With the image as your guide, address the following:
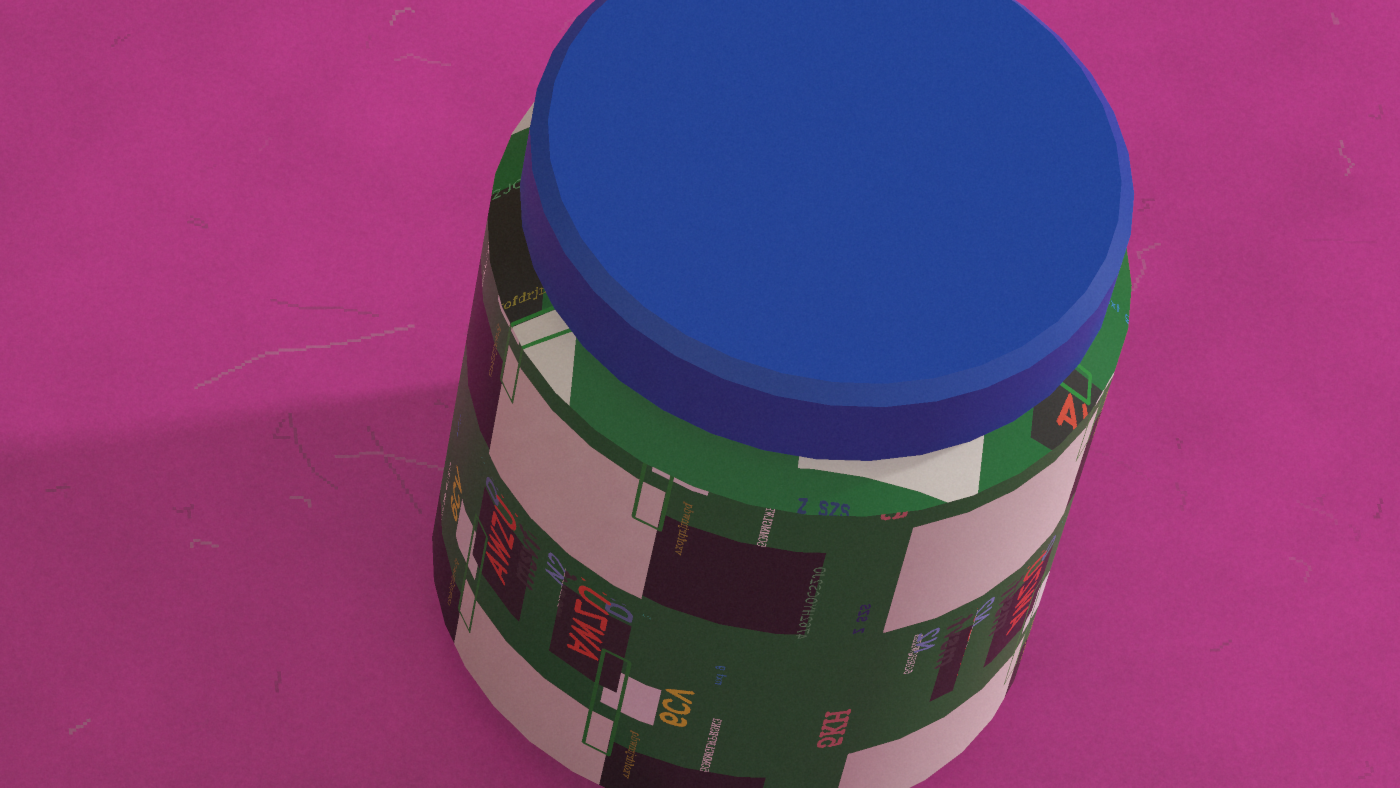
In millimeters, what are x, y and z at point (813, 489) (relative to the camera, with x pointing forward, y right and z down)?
(693, 14, 12)

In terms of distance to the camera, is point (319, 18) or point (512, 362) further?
point (319, 18)

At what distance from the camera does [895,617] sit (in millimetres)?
715

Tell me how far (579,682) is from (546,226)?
0.234 feet

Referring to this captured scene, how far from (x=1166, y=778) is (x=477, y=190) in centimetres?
13.3

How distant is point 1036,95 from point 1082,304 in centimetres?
3.3

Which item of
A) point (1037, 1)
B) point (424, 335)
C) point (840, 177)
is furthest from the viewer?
point (1037, 1)

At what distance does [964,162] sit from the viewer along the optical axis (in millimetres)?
705

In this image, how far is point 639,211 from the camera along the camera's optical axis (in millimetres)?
693

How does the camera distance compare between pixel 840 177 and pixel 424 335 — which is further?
pixel 424 335

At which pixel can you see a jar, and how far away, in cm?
[780,385], 68.1 cm

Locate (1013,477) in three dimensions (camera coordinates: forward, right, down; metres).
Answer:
(0.702, 0.039, 0.010)

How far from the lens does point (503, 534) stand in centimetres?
73.0

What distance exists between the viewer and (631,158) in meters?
0.70

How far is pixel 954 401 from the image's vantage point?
2.250 feet

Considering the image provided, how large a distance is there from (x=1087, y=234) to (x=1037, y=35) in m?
0.03

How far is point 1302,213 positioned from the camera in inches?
32.82

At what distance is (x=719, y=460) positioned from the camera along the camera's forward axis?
0.69 metres
